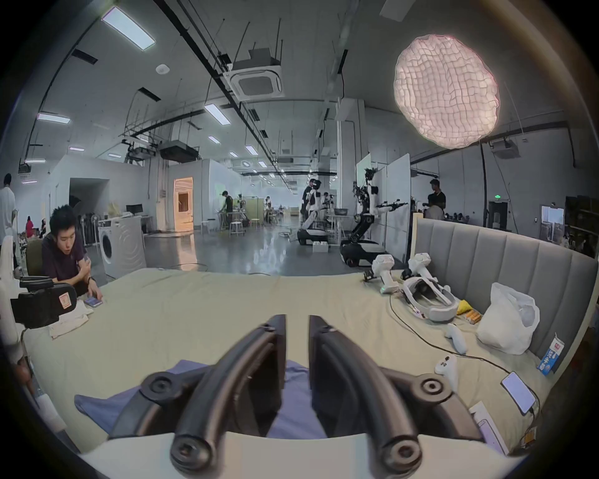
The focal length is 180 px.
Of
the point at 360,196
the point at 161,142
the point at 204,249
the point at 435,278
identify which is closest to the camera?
the point at 435,278

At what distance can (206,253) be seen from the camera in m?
3.465

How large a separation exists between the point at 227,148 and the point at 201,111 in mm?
3156

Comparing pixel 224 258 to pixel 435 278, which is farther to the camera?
pixel 224 258

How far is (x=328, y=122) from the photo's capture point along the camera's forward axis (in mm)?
5863

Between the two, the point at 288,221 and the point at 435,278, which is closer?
the point at 435,278

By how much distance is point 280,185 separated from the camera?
705.8 centimetres

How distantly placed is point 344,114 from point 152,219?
7669mm

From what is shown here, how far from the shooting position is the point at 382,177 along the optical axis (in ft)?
11.046

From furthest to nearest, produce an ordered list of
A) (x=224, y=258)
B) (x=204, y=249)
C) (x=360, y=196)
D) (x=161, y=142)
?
(x=161, y=142), (x=204, y=249), (x=224, y=258), (x=360, y=196)

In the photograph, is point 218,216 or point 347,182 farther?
point 218,216

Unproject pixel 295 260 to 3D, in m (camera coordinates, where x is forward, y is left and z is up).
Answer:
(3.103, 0.070, -0.362)

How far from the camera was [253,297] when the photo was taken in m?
0.761

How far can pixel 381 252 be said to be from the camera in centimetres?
254.2

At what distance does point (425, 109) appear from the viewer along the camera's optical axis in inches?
32.26

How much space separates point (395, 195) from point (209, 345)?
3252 millimetres

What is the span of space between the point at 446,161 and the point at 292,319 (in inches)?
341.92

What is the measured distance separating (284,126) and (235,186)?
129.82 inches

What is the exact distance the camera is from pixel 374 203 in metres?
2.412

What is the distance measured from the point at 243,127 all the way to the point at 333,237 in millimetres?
5370

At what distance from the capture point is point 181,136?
5124 millimetres

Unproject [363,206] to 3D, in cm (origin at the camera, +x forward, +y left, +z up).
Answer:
(264.0, -100.1, 52.0)

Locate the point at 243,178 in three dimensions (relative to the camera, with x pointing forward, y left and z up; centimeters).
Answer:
(702.8, 238.8, 259.3)
